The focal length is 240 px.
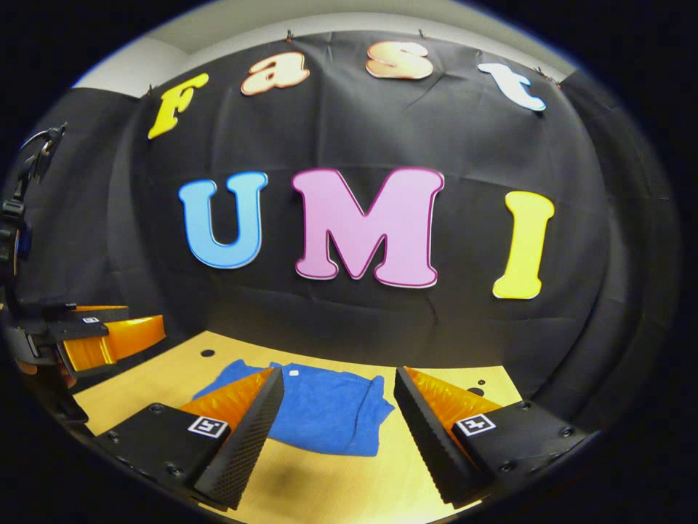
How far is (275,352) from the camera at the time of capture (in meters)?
0.706

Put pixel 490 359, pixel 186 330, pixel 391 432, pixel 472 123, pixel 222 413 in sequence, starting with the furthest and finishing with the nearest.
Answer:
pixel 186 330 → pixel 490 359 → pixel 472 123 → pixel 391 432 → pixel 222 413

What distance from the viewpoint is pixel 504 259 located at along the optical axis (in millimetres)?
500

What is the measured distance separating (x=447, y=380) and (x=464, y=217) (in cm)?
51.5

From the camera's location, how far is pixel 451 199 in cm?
49.6

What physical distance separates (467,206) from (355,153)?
306 mm

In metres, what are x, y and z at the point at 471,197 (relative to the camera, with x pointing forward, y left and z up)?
(0.486, -0.296, 0.175)

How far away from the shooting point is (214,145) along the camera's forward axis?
1.703 ft

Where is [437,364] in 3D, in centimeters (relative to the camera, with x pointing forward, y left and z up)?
(62.0, -27.8, -35.3)

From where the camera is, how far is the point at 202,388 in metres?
0.457

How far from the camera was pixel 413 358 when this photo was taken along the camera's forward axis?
628 mm

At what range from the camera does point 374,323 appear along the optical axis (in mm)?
612

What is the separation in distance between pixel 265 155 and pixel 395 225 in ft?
1.346

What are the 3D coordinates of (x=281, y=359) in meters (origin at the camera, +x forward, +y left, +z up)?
(0.666, 0.212, -0.357)

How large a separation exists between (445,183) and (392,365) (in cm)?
60.1

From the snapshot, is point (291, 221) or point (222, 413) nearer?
point (222, 413)

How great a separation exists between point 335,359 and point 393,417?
30.3 cm

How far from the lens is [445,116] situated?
1.506 ft

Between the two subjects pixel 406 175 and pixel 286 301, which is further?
pixel 286 301

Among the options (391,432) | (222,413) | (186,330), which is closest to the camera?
(222,413)

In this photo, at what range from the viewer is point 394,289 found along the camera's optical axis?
0.572 m

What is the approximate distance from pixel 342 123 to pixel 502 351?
0.876 m
